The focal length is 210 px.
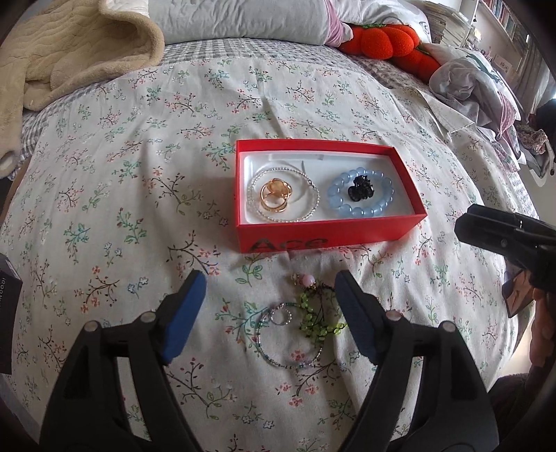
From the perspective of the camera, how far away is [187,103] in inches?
12.60

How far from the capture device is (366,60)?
1.818ft

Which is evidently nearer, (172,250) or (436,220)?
(172,250)

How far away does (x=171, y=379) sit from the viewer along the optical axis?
0.428ft

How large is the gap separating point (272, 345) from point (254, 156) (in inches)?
6.90

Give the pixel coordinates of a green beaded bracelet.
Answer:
(319, 316)

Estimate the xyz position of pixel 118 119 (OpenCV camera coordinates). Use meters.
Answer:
(-0.285, -0.190, 0.300)

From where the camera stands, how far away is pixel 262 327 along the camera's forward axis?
16.7 cm

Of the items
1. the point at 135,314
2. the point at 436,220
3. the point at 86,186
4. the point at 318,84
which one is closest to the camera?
the point at 135,314

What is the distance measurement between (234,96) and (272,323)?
1.129 ft

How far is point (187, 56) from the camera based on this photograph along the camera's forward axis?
34.6 cm

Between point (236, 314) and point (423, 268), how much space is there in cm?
21.5

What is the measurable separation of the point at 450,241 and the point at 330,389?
24.8cm

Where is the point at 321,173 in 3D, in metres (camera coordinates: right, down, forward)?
(0.053, -0.046, 0.207)

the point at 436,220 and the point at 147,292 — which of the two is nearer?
the point at 147,292

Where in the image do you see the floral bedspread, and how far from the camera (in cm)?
(139, 174), 22.7 cm

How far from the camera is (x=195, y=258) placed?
0.177 m

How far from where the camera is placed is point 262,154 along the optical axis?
0.668 feet

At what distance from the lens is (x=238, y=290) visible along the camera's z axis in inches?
6.83
